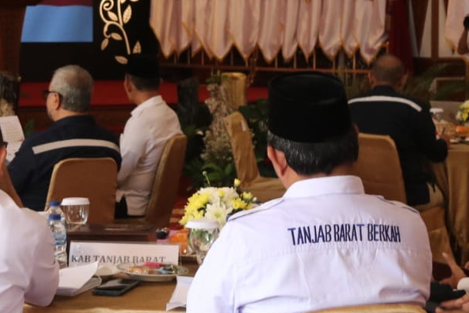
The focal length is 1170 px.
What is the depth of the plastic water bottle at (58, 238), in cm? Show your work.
Endpoints: (51, 207), (65, 267)
Actual size: about 18.7 cm
Size in pixels = sqrt((65 - 51)^2 + (267 - 207)^2) = 62 px
Depth = focal length * actual size / size in pixels = 1170 * 18.7 / 62 = 352.9 cm
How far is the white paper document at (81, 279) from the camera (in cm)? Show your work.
Endpoints: (57, 289), (100, 280)
Actual size: about 12.3 cm
Size in pixels = sqrt((100 - 57)^2 + (289 - 280)^2) = 44 px
Depth = focal length * actual size / size in pixels = 1170 * 12.3 / 44 = 327.1 cm
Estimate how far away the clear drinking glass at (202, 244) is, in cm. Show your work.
Endpoints: (200, 218), (200, 265)
Actual size: about 13.8 cm
Size in pixels = 265 - 218 = 47 px
Depth = focal length * actual size / size in pixels = 1170 * 13.8 / 47 = 343.5 cm
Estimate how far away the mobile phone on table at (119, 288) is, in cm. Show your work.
Endpoints: (94, 288), (140, 284)
Actual size: about 12.5 cm
Size in pixels = sqrt((140 - 94)^2 + (288 - 284)^2) = 46 px
Depth = focal length * actual size / size in pixels = 1170 * 12.5 / 46 = 317.9 cm
